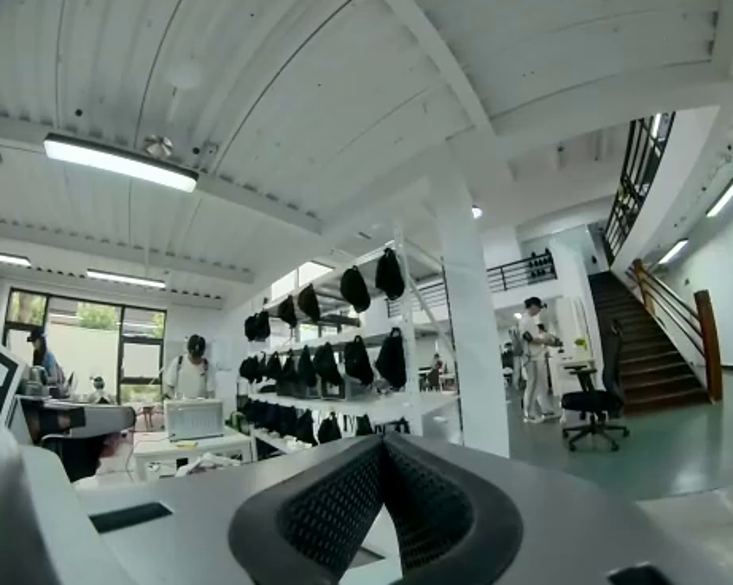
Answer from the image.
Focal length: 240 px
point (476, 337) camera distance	1.32 metres
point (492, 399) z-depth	1.19 metres
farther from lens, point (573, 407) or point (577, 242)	Point (577, 242)
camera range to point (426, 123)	1.57 metres
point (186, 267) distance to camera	3.13 metres
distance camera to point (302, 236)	2.87 metres
